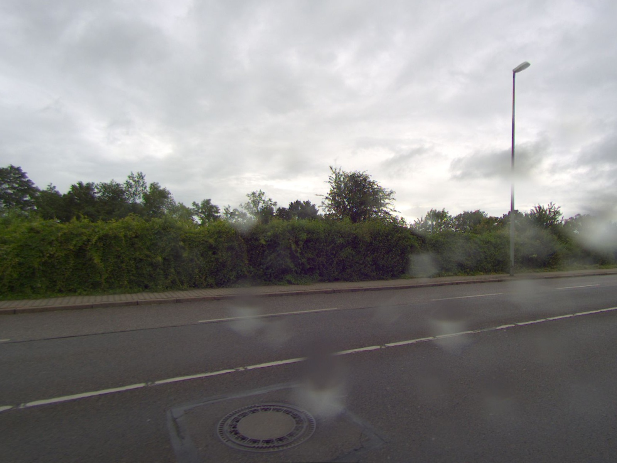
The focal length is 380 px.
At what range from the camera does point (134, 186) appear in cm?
7297

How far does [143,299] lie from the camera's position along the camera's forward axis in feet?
32.1

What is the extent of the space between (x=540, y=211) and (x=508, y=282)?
22.2 meters

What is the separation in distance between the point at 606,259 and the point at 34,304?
33.3 meters

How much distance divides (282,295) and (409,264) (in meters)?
7.94

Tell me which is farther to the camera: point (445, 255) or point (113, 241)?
point (445, 255)

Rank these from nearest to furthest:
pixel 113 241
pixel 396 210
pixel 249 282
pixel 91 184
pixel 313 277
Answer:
pixel 113 241, pixel 249 282, pixel 313 277, pixel 396 210, pixel 91 184

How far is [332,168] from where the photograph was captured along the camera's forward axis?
70.1 feet

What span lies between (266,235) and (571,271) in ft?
55.4

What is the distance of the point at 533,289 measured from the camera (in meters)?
11.7

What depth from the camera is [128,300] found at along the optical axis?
31.6 feet

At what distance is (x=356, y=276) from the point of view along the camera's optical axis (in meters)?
15.3

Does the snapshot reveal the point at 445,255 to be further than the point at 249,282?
Yes

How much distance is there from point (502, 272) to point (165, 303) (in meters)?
16.4

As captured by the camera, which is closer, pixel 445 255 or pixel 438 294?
pixel 438 294

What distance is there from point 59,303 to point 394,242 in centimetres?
1243

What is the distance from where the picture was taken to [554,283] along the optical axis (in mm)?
14145

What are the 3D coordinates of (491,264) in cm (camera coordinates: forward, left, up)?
(1981, -974, -171)

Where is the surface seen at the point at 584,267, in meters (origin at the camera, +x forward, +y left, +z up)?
(22.76, -17.08, -2.13)

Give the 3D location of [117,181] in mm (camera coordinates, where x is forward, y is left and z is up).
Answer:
(71750, 35241, 8776)

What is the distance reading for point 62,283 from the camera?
1073 centimetres

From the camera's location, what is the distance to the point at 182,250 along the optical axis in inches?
485

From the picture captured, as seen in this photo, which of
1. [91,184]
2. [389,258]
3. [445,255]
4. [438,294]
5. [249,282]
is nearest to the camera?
[438,294]
